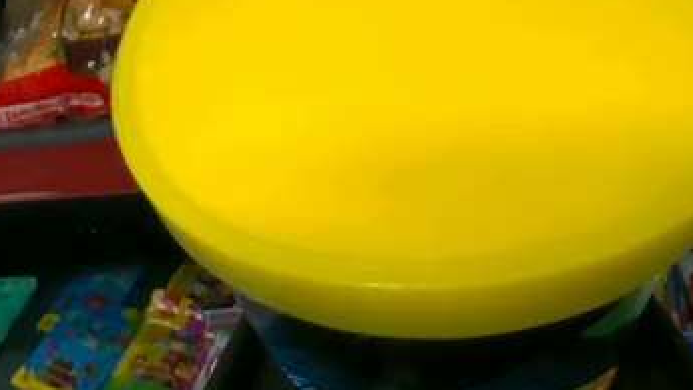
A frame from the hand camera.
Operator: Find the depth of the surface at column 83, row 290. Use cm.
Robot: 89.8 cm
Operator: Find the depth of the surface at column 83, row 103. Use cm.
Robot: 49.6 cm
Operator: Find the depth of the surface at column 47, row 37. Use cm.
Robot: 50.4 cm
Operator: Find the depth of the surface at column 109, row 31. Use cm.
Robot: 48.6 cm
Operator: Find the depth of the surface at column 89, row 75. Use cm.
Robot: 49.0 cm
